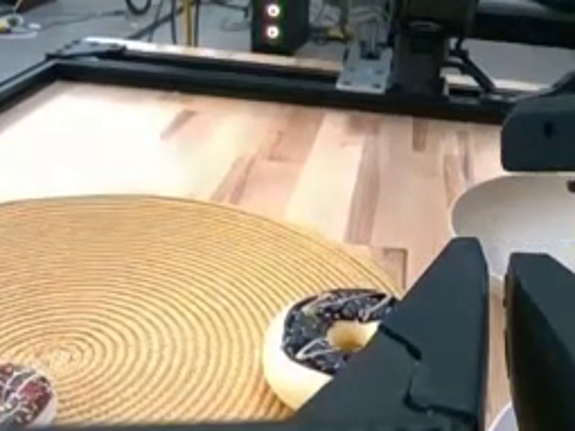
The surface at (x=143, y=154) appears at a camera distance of 701 mm.
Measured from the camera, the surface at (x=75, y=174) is 660 mm away.
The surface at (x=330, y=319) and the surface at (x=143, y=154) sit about 381 mm from each other.
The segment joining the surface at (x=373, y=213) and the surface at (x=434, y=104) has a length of 286 mm.
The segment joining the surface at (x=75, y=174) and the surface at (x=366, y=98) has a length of 347 mm.
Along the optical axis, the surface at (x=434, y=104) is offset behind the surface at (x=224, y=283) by 358 mm.
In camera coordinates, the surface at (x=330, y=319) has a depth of 367 mm.
